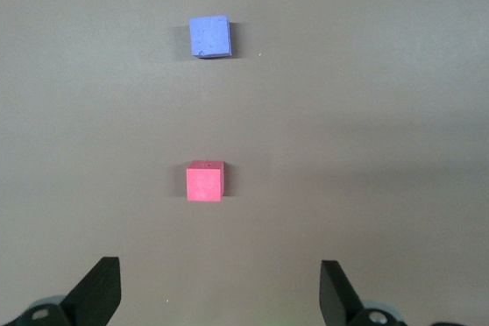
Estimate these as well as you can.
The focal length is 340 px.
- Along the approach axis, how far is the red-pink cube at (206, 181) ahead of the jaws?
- 42.8cm
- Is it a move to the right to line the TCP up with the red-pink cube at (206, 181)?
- no
